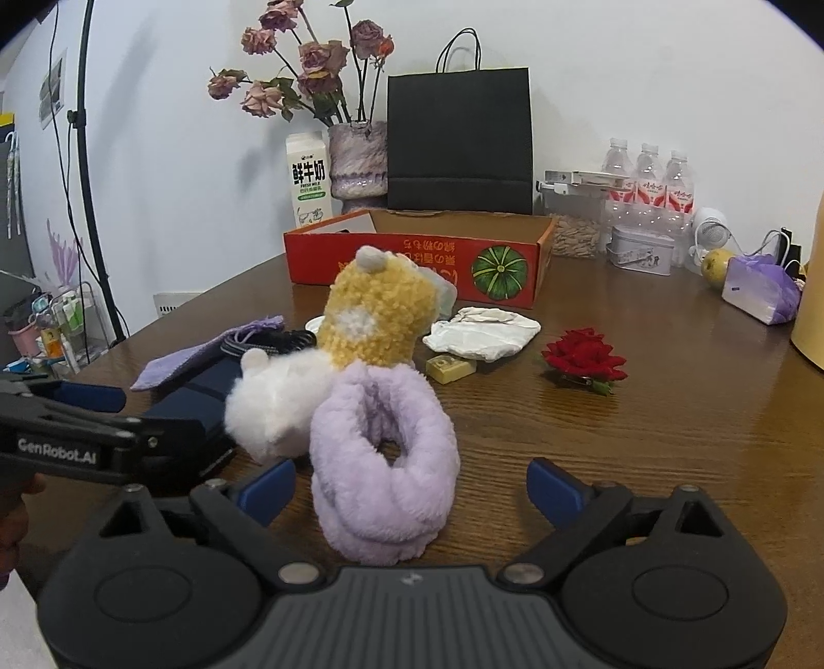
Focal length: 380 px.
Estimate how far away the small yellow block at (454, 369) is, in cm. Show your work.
Actual span ≈ 3.6 cm
Endpoints: (425, 369), (476, 369)
Span in the image = 476 − 425 = 51 px
Depth = focal length × actual span ÷ span in the image = 380 × 3.6 ÷ 51 = 26.8 cm
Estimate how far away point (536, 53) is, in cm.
49.4
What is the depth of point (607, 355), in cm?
23.7
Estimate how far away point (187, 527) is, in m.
0.074
